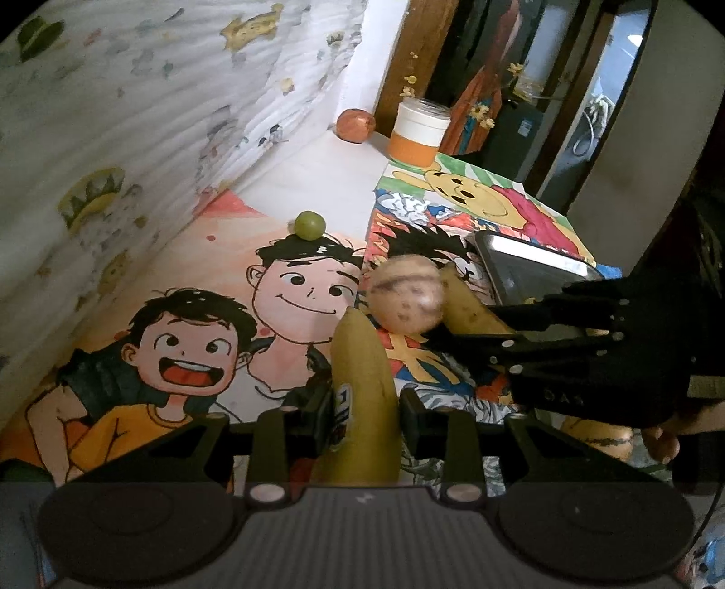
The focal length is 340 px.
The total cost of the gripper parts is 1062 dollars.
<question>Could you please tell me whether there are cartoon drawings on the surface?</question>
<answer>Yes, there are colorful cartoon drawings on the surface.</answer>
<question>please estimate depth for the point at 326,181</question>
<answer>371 millimetres</answer>
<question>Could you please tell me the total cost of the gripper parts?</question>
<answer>The total cost of the gripper parts is 1062 dollars.</answer>
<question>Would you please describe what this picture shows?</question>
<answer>Black grippers are near a long yellowish object on a surface covered with cartoon drawings, with several round items, a dark tray and a white and orange container also in view.</answer>
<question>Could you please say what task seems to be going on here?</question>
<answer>It looks like grippers are being used to pick up or move objects on the decorated surface.</answer>
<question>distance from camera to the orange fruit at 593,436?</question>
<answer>151 millimetres</answer>
